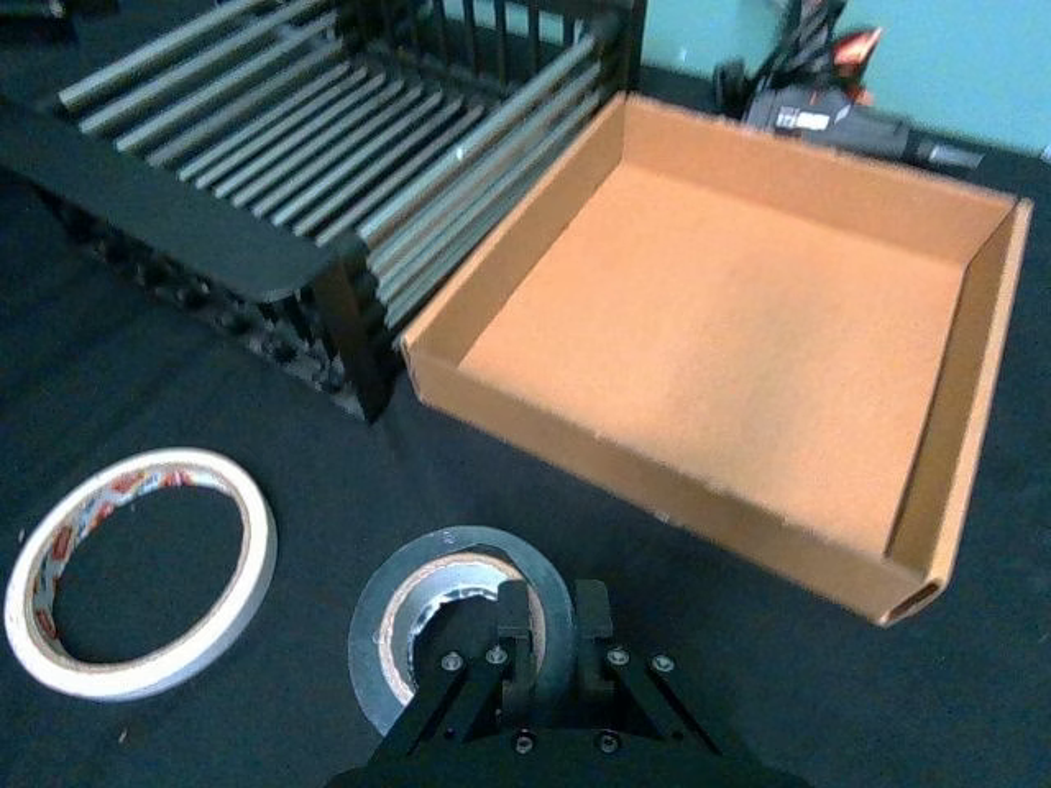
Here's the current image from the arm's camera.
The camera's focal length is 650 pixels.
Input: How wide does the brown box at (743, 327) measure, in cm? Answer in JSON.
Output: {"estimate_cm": 20.2}
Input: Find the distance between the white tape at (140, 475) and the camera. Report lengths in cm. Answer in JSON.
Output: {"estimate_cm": 25.9}
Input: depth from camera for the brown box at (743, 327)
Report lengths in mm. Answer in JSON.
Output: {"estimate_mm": 299}
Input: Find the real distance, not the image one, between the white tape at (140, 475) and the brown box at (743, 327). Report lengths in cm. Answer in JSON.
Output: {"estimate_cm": 26.7}
